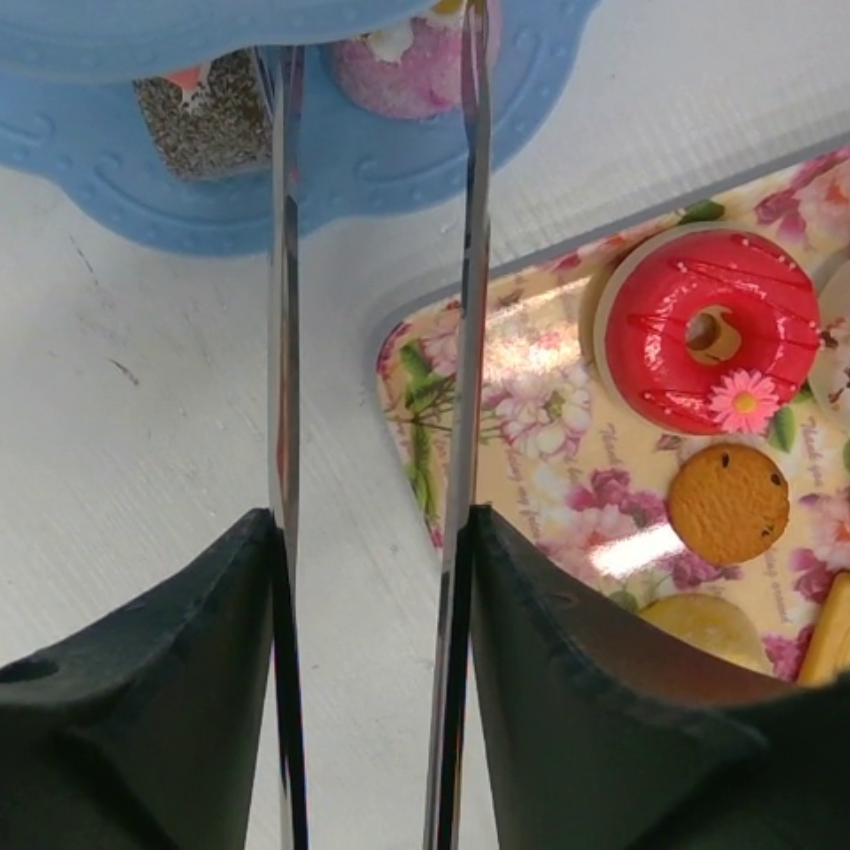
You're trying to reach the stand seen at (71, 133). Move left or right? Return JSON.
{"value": "left"}
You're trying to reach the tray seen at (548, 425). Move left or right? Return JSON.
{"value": "right"}
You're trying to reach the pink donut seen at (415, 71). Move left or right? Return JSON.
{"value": "right"}
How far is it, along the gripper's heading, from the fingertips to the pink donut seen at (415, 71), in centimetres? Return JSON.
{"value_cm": 13.3}
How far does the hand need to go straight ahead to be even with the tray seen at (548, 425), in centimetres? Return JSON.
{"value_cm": 9.2}
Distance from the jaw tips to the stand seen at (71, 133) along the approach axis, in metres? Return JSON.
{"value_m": 0.149}
